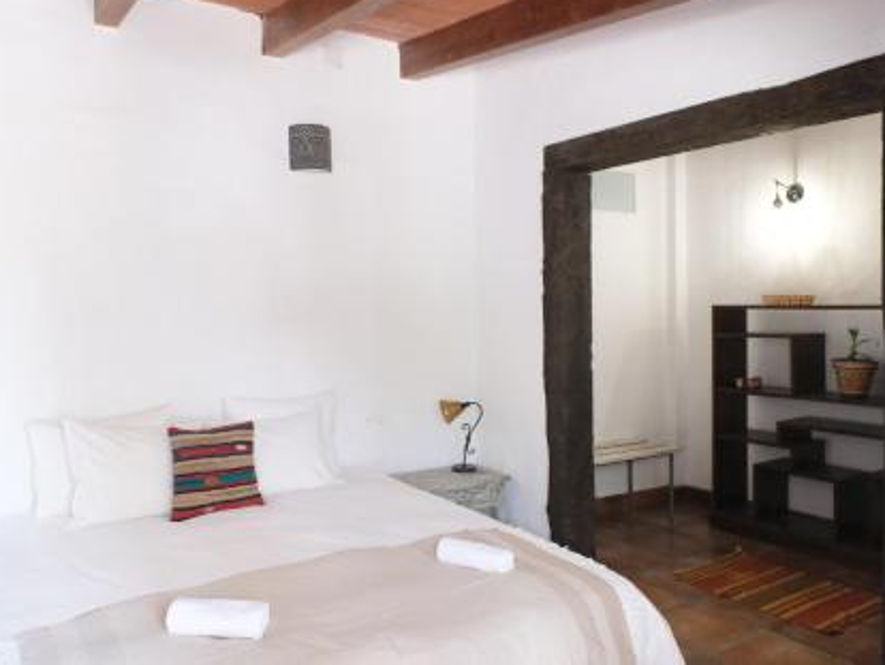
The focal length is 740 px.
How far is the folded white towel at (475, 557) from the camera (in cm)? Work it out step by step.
Edges: (436, 546), (515, 564)
Real size ≈ 25.0 cm
Size in pixels = sqrt((515 - 436)^2 + (564 - 546)^2) = 81 px
Distance from the camera = focal length * real size / size in pixels = 740 * 25.0 / 81 = 228.4 cm
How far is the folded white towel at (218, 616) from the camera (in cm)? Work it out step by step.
Edges: (165, 616), (269, 621)
Real size ≈ 25.9 cm
Size in pixels = sqrt((269 - 165)^2 + (621 - 616)^2) = 104 px
Distance from the camera = focal length * real size / size in pixels = 740 * 25.9 / 104 = 184.3 cm
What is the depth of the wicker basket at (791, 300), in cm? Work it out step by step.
Edges: (761, 300), (815, 300)
Real size ≈ 30.4 cm
Size in pixels = 815 - 761 = 54 px
Distance from the camera = focal length * real size / size in pixels = 740 * 30.4 / 54 = 416.6 cm
